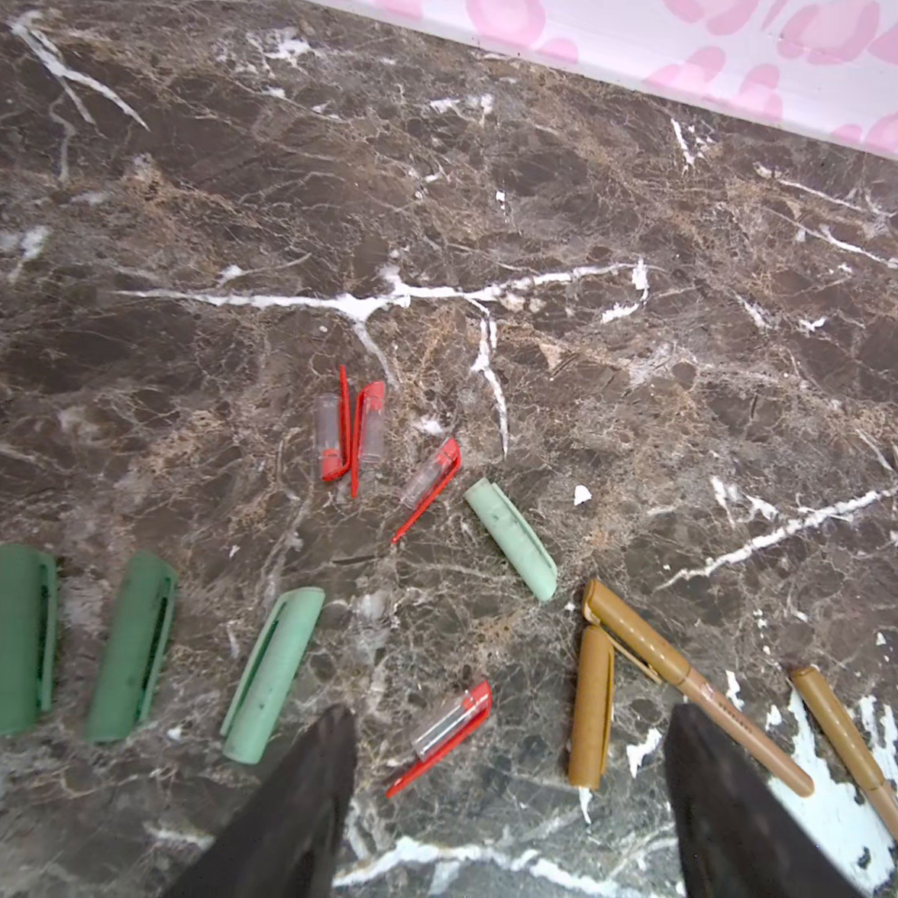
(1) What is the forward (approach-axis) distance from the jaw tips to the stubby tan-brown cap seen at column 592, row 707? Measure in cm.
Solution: 8.4
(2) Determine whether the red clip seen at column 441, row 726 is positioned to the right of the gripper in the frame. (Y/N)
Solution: N
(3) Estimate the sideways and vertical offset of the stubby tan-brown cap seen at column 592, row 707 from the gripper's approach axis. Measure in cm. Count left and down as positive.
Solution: [-3.4, 10.6]
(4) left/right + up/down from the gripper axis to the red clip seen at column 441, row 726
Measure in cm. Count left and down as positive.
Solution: [2.8, 10.1]
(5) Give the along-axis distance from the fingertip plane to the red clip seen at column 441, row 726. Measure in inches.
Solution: 2.8
